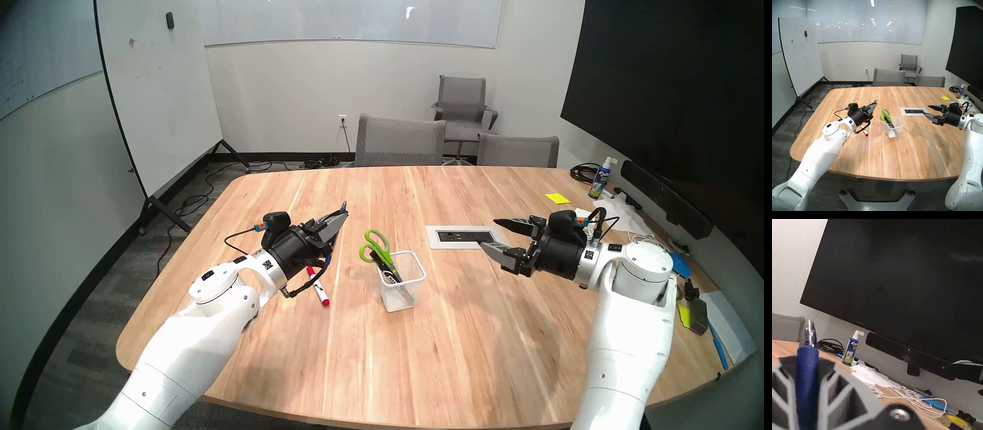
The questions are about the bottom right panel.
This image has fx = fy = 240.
measured depth of the slim blue pen @ [807, 377] = 10 centimetres
measured depth of pixel [961, 297] = 116 centimetres
measured depth of pixel [810, 386] = 10 centimetres
measured depth of pixel [919, 260] = 126 centimetres
measured depth of pixel [934, 230] = 124 centimetres
measured depth of pixel [917, 400] = 110 centimetres
